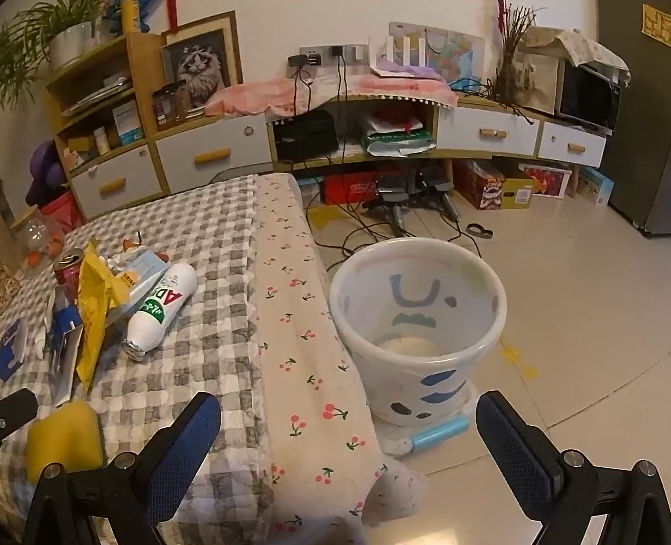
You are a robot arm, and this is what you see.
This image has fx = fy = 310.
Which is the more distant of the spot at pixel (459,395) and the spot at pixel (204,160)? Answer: the spot at pixel (204,160)
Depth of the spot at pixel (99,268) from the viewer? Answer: 9.1 inches
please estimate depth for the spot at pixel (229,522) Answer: 5.4 inches
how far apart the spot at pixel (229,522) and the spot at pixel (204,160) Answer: 37.2 inches
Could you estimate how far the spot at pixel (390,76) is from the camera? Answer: 34.4 inches
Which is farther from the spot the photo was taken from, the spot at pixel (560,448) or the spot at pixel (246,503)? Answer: the spot at pixel (560,448)
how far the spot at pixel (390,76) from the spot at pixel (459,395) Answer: 38.4 inches
